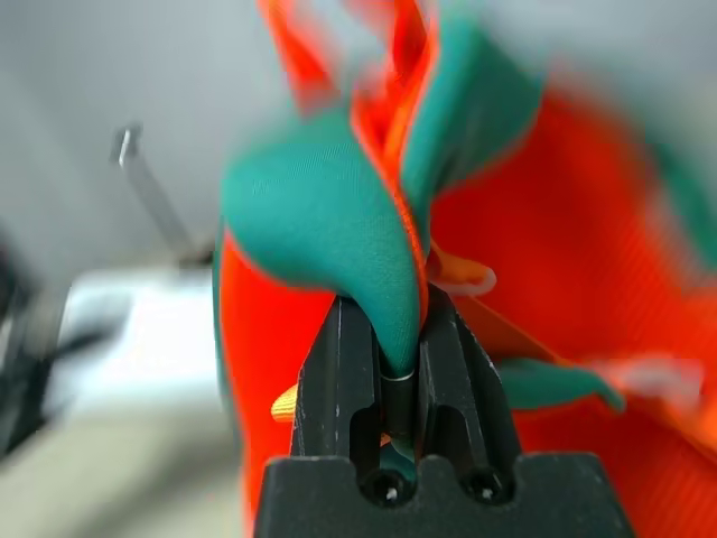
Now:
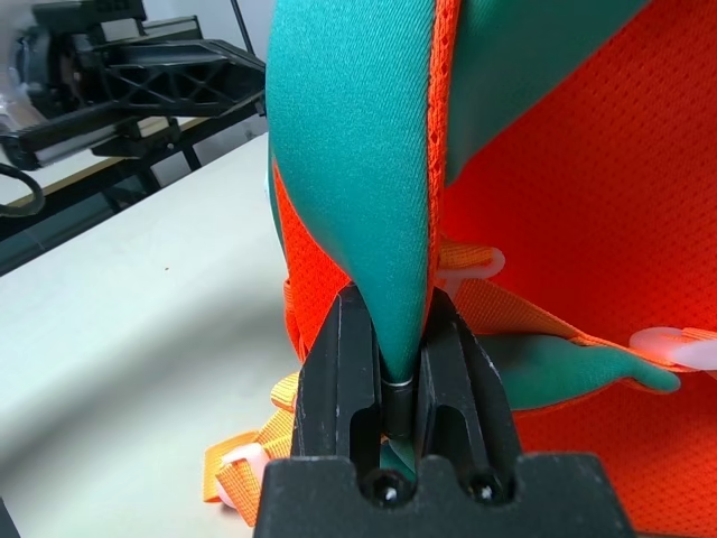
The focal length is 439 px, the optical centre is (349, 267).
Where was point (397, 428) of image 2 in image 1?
on the gripper
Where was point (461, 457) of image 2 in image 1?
on the gripper
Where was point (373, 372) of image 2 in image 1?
on the gripper
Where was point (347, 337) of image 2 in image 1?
on the gripper
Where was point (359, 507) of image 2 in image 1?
on the gripper
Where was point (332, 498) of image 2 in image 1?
on the gripper
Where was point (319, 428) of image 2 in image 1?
on the gripper
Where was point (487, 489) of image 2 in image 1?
on the gripper
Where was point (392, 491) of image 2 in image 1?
on the gripper
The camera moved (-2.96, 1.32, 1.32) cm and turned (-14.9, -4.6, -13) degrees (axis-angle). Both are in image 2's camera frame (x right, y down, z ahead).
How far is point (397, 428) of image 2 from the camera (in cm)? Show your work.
Same point in image 1: it moves with the camera, so can't triangulate
Depth ~ 9.2 cm
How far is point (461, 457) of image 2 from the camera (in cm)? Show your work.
Same point in image 1: it moves with the camera, so can't triangulate
Depth ~ 7.1 cm
